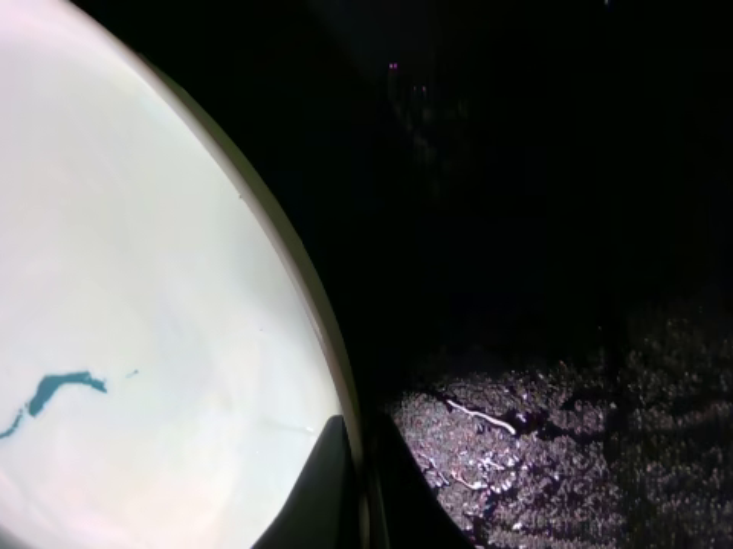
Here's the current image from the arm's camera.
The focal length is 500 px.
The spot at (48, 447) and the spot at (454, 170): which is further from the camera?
the spot at (48, 447)
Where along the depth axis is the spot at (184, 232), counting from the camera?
10.0 centimetres
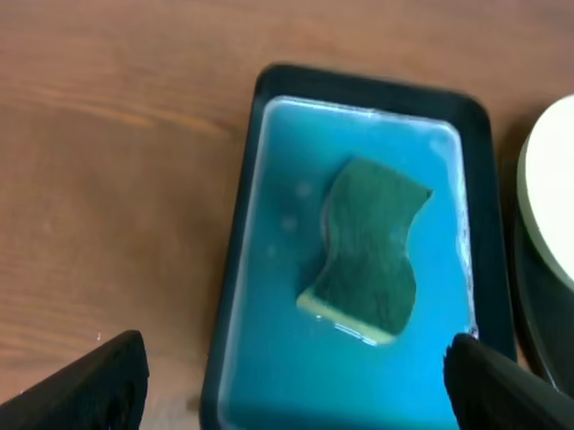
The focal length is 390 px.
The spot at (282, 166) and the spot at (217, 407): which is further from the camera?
the spot at (282, 166)
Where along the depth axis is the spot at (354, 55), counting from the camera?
36.9 centimetres
